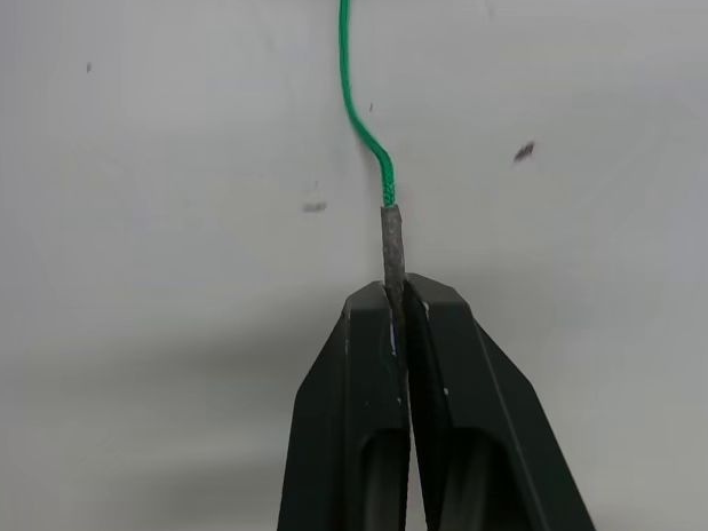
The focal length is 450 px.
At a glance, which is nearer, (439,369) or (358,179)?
(439,369)

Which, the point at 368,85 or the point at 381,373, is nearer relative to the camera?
the point at 381,373

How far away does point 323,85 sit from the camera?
104 mm

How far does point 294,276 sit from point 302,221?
13 mm

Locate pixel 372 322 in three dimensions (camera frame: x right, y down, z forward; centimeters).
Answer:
(0.3, 0.9, 7.3)

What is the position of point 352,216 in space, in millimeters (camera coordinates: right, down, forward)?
(0, -11, 104)

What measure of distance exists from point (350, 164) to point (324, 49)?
2.8 cm

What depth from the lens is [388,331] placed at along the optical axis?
0.234 ft

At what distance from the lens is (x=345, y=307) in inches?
3.12

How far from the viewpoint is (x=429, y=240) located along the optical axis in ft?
0.34

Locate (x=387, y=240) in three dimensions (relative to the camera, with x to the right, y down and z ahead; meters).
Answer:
(0.008, -0.006, 0.103)

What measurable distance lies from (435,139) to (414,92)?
0.039 ft

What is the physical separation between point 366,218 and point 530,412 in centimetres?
5.6

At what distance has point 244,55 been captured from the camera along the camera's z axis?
0.10 meters

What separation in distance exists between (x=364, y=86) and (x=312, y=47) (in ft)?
0.05

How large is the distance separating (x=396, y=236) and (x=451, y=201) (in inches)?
0.59

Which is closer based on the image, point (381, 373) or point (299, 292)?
point (381, 373)

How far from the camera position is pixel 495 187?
104 millimetres

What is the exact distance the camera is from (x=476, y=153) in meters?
0.10

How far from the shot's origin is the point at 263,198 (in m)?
0.10

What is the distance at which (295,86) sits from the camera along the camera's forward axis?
4.10 inches
